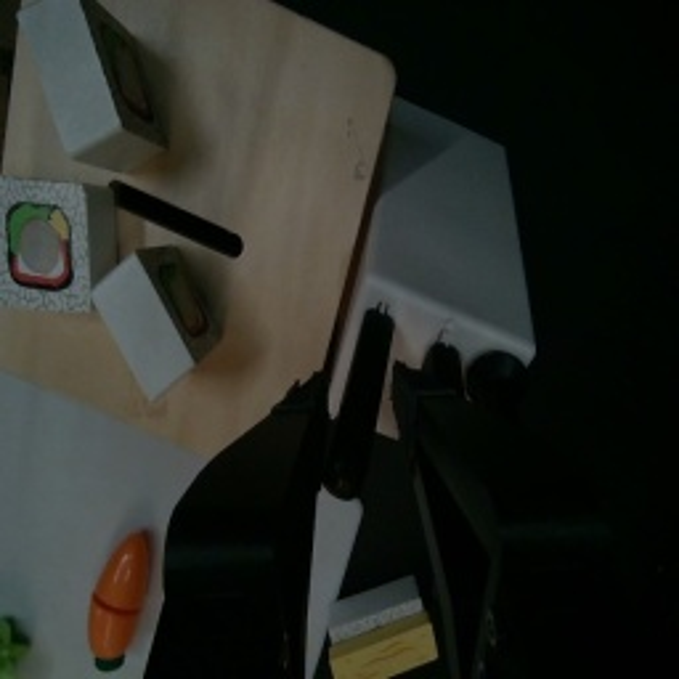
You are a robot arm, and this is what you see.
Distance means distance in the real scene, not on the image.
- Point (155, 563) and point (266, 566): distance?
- 26.7 centimetres.
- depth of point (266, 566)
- 7.0 centimetres.
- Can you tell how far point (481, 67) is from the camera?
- 24.7 centimetres.
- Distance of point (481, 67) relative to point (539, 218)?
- 7.8 centimetres.
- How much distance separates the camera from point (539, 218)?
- 26.0 centimetres.
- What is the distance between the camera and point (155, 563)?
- 29.1 centimetres.
